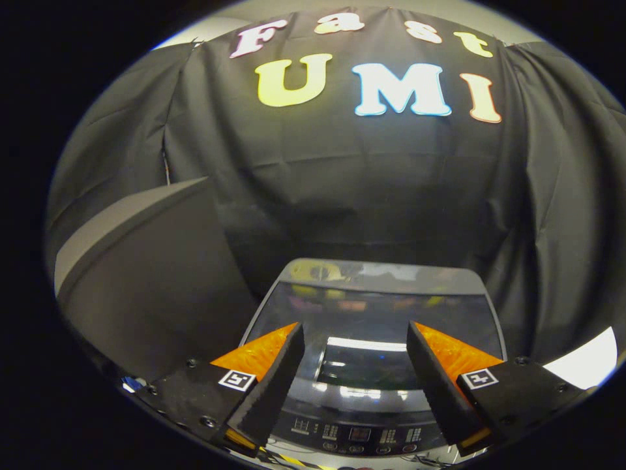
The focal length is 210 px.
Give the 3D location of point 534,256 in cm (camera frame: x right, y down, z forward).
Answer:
(80.4, 8.1, 46.4)

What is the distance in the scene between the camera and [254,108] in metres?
0.714

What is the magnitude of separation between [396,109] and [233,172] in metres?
0.699

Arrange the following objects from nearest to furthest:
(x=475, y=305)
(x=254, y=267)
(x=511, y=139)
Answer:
(x=475, y=305)
(x=511, y=139)
(x=254, y=267)

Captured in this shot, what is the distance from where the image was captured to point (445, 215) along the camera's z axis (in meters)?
0.725

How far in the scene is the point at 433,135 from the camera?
60.5 cm

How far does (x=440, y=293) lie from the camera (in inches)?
11.10

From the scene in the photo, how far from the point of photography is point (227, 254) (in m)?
0.368

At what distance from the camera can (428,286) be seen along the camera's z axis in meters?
0.300

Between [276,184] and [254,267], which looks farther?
[254,267]

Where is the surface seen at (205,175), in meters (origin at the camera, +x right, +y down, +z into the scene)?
(-0.500, -0.301, 0.845)

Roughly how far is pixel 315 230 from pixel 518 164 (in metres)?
0.924

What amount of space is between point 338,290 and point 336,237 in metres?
0.533

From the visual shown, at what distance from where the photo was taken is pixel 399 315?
0.286m

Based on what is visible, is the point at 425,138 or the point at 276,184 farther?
the point at 276,184

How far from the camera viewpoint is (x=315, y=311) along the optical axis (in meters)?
0.326

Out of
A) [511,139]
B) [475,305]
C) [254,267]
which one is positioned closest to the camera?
[475,305]

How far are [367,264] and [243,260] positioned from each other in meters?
0.755

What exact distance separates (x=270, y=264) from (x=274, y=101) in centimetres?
81.9

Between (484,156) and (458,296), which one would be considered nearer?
(458,296)

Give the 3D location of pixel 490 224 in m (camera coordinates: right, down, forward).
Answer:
(0.781, -0.068, 0.712)

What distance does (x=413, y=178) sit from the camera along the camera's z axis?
2.267ft

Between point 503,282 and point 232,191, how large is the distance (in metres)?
1.310
